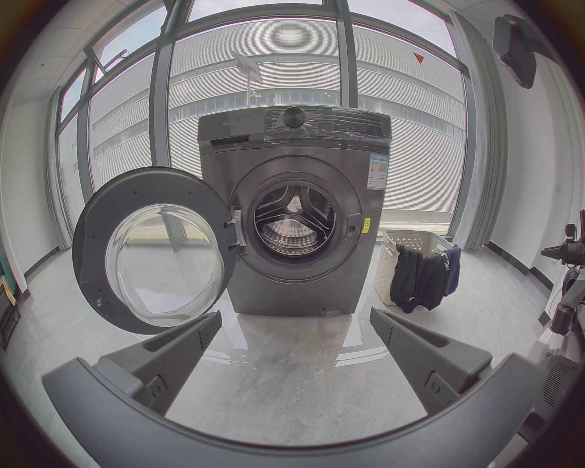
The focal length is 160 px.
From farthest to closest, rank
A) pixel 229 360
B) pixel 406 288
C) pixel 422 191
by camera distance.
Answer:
pixel 422 191
pixel 406 288
pixel 229 360

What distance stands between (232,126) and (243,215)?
272mm

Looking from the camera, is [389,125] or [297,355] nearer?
[389,125]

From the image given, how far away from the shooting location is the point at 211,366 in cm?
46.8

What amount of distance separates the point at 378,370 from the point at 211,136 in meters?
0.99

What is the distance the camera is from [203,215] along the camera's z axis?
1.272ft

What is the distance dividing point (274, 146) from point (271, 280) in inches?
18.65

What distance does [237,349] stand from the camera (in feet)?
1.82

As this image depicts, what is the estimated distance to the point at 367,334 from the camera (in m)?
0.60

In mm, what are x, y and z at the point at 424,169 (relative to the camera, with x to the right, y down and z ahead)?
(1235, -600, 1143)

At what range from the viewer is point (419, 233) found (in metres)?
0.79

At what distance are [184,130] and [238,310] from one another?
1.39m

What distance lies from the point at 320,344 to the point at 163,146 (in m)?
1.72

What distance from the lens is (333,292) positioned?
0.63 meters

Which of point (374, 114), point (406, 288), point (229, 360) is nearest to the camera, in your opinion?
point (374, 114)

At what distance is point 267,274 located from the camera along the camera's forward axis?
0.59m

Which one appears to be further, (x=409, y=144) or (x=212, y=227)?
(x=409, y=144)

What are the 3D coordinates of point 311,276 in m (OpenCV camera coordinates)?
(0.076, 0.163, 0.596)

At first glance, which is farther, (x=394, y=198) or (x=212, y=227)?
(x=394, y=198)

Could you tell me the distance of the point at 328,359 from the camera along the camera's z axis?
20.19 inches

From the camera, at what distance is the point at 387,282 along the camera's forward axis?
0.71 m

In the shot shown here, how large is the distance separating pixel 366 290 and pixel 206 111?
5.546ft

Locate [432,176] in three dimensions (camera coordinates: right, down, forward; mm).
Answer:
(1361, -559, 1166)
